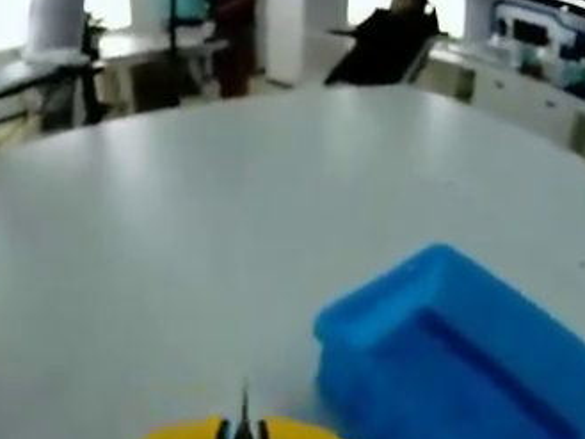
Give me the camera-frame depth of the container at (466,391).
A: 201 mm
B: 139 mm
A: 201 mm
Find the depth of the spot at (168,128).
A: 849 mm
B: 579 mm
B: 579 mm
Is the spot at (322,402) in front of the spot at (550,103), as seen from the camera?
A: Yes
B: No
A: Yes
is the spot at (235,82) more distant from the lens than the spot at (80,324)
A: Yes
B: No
A: Yes
